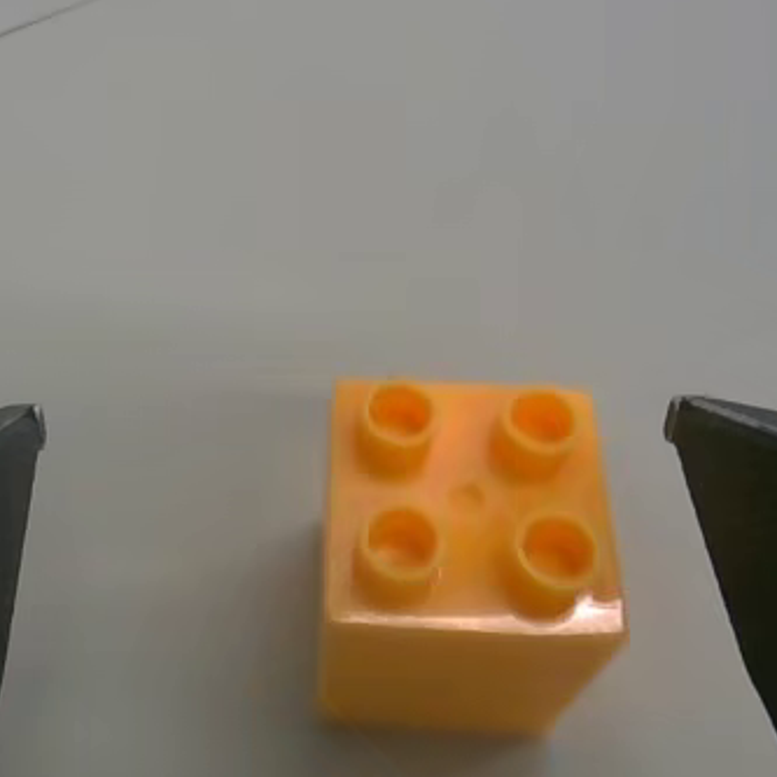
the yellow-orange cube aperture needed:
3.1 cm
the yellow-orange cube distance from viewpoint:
9.8 cm
